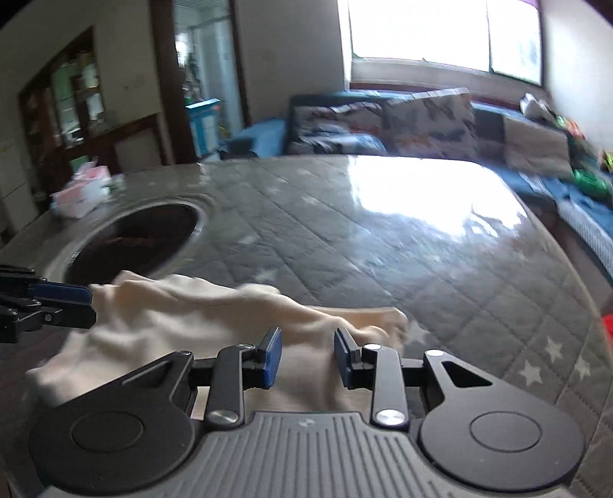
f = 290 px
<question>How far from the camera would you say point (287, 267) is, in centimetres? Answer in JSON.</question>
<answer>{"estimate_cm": 27}</answer>
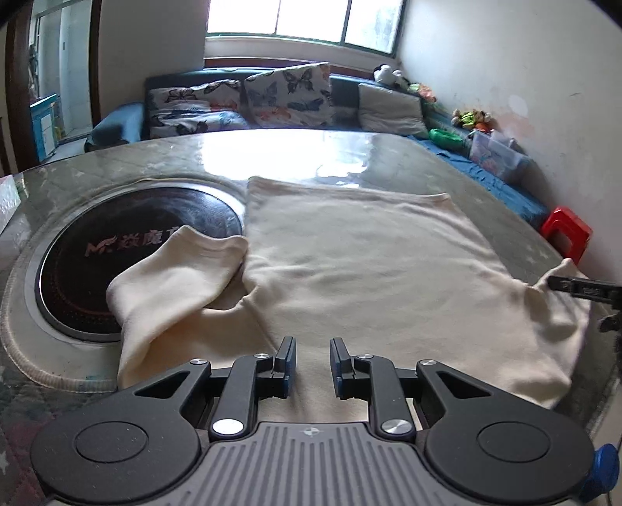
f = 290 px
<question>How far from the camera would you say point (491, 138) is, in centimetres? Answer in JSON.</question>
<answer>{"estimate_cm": 153}</answer>
